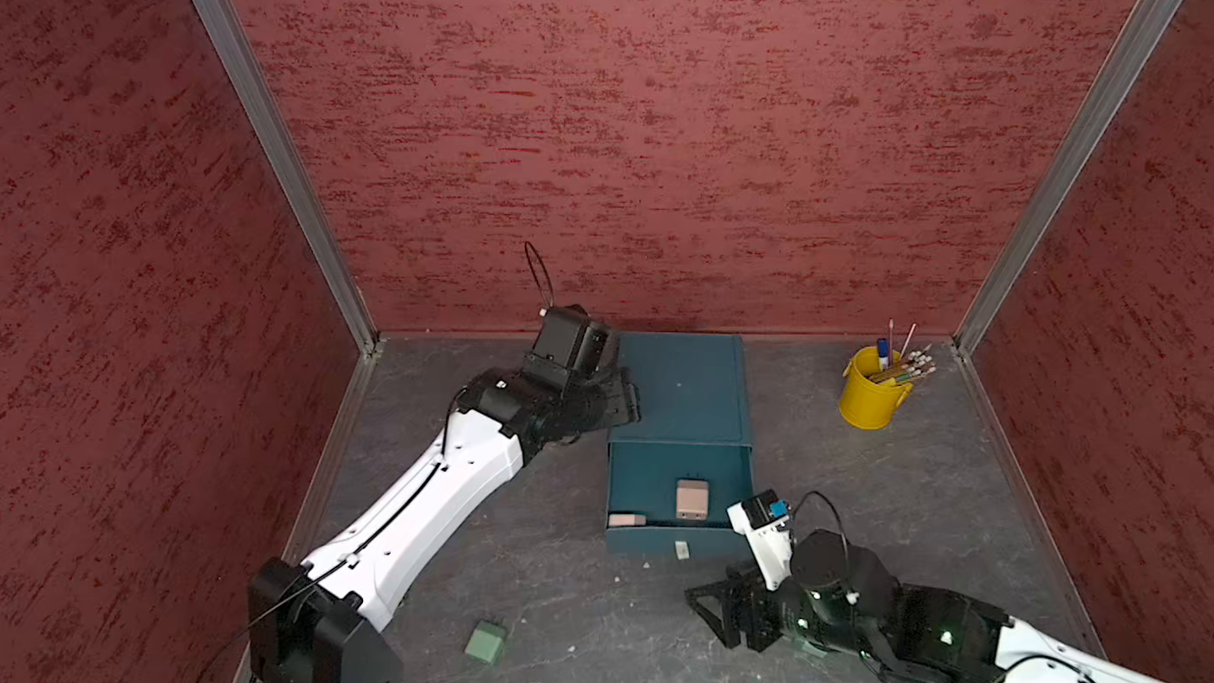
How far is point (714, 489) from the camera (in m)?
0.834
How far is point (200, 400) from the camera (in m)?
0.798
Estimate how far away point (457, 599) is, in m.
0.905
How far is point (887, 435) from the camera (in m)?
1.092
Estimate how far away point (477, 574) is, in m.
0.929
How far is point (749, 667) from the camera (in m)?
0.845
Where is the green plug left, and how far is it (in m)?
(487, 642), 0.842 m
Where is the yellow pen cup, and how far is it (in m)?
(867, 403), 1.059 m
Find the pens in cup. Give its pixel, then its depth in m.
(907, 363), 0.968 m
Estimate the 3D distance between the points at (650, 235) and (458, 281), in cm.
37.1
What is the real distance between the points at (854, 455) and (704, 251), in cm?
44.1
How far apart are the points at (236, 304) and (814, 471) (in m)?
0.906
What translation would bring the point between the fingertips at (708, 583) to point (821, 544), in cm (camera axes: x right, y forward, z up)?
8.1, -16.4, 8.3
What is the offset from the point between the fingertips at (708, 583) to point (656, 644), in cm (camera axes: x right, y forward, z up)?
-5.5, 15.2, -12.9
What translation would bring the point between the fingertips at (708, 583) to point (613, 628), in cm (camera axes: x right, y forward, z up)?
-11.5, 16.5, -11.2
